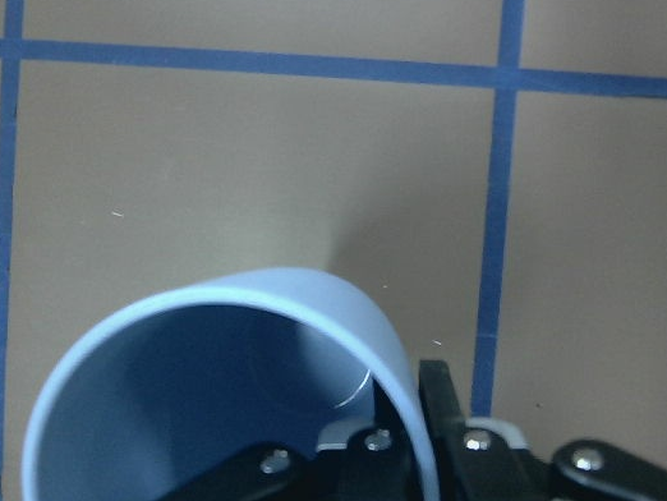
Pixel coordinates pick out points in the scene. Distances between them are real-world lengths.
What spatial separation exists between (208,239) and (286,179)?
0.156ft

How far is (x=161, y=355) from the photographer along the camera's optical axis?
0.169m

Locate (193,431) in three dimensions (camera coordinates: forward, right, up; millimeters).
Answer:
(181, -42, -54)

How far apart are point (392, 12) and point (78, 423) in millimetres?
216

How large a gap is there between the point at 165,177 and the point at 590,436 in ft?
0.762

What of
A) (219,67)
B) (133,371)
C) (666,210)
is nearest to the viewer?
(133,371)

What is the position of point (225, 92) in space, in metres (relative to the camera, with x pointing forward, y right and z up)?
(0.285, -0.051, 0.074)

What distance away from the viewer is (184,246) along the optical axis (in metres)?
0.292

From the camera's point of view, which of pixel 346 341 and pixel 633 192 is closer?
pixel 346 341

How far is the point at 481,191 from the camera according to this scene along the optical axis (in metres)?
0.268

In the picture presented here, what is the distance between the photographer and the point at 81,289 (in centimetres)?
30.1

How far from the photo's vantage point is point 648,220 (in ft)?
0.843

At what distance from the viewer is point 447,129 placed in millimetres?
270

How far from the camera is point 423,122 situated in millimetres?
271

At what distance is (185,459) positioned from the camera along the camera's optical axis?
174 mm

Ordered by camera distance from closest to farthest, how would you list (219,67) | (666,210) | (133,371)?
1. (133,371)
2. (666,210)
3. (219,67)

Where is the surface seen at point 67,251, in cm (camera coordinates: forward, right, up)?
(30.1, -13.0, 0.0)

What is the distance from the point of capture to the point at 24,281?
1.002 feet

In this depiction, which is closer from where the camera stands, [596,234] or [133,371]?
[133,371]

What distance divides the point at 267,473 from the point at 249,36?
22.6cm

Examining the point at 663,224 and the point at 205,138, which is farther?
the point at 205,138

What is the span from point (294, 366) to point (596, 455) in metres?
0.136

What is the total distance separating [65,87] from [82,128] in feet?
0.070
